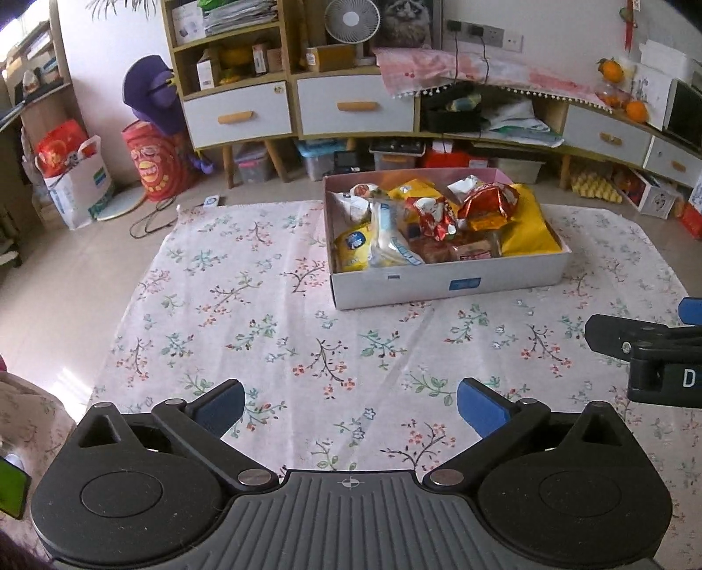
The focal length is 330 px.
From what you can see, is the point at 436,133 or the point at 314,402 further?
the point at 436,133

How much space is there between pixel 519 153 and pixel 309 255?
99.9cm

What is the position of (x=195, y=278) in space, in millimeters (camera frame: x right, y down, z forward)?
(-184, -28, 354)

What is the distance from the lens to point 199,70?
2.557 ft

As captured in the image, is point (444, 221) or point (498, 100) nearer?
point (444, 221)

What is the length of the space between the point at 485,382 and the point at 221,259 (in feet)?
1.044

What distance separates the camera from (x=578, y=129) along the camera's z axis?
836mm

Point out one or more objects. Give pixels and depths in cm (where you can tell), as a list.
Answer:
- floral cloth (263, 333): 29.7 cm
- big yellow bag (528, 224): 29.0 cm
- red drum (153, 162): 103.2 cm
- cable (149, 219)
- clear wrapped roll (388, 239)
- white cardboard box (438, 287): 29.5 cm

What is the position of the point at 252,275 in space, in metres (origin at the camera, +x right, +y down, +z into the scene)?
(-0.110, -0.030, 0.350)

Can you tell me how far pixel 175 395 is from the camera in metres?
0.254

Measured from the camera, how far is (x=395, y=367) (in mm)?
266

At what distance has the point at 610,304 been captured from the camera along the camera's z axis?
0.956ft

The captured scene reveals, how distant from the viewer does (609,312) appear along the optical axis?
0.932ft

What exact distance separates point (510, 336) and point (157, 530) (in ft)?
0.964

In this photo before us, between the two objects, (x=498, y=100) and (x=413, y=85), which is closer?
(x=413, y=85)

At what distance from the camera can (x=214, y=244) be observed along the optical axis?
15.48 inches

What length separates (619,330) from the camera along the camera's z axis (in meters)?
0.113

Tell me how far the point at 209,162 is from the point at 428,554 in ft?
4.262
